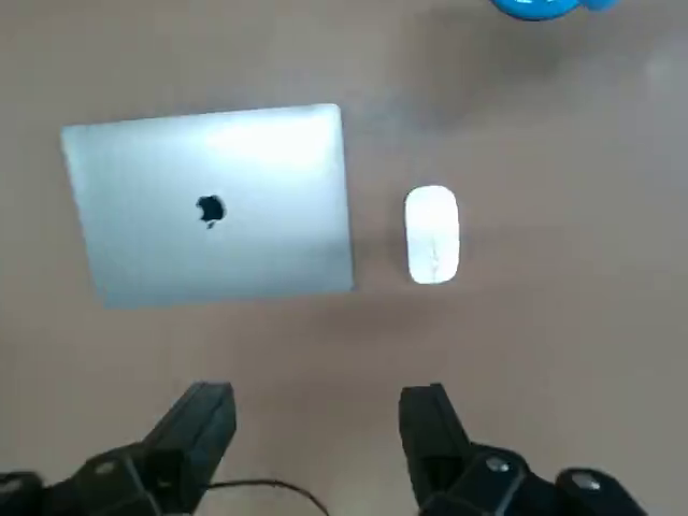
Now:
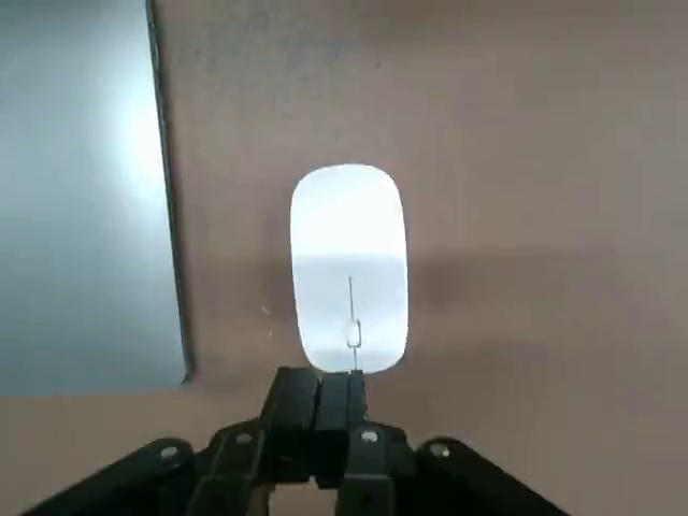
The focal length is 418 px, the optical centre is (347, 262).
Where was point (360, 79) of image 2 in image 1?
[437, 145]
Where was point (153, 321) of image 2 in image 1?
[338, 261]
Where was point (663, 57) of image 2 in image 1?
[578, 133]
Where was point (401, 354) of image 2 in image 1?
[454, 273]
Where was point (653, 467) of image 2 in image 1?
[573, 327]
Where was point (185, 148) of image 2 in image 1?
[354, 179]
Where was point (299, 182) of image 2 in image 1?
[408, 194]
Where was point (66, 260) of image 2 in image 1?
[298, 233]
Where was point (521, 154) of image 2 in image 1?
[512, 179]
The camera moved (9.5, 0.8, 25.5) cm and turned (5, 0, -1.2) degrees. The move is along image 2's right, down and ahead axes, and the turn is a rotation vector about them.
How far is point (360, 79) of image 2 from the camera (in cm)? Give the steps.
Match in image 1: (437, 145)
Lens distortion: small
With the camera's turn undone = (437, 145) rotated by (-5, 0, 1.2) degrees = (437, 185)
Parallax in y = 185 - 79 = 106 px
Pixels from centre = 185 - 262 = -77 px
Depth = (focal length * move down - pixels from centre * move ahead) / parallax = (418 * 0.8 - (-77) * 25.5) / 106 = (334.4 - (-1963.5)) / 106 = 2297.9 / 106 = 21.7 cm
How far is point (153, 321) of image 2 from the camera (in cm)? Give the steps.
Match in image 1: (338, 261)
Lens distortion: small
With the camera's turn undone = (338, 261) rotated by (-5, 0, 1.2) degrees = (338, 297)
Parallax in x = 338 - 153 = 185 px
Pixels from centre = 338 - 347 = -9 px
Depth = (focal length * move right - pixels from centre * move ahead) / parallax = (418 * 9.5 - (-9) * 25.5) / 185 = (3971 - (-229.5)) / 185 = 4200.5 / 185 = 22.7 cm
